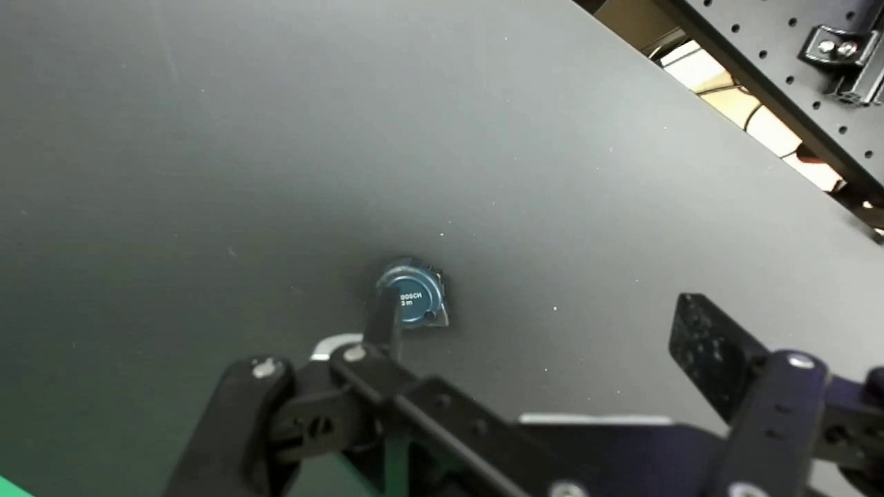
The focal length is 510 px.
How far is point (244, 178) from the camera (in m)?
0.45
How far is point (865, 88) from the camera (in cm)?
38.4
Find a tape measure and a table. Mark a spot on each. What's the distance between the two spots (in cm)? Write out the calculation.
Tape measure: pixel (420, 297), depth ≈ 42.7 cm
Table: pixel (553, 173), depth ≈ 43.4 cm
Difference in the image plane ≈ 15.6 cm
Depth difference = 43.4 − 42.7 = 0.7 cm
Distance = √(difference in the image plane² + depth difference²) = √(15.6² + 0.7²) = 15.6 cm
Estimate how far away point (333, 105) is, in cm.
43.6
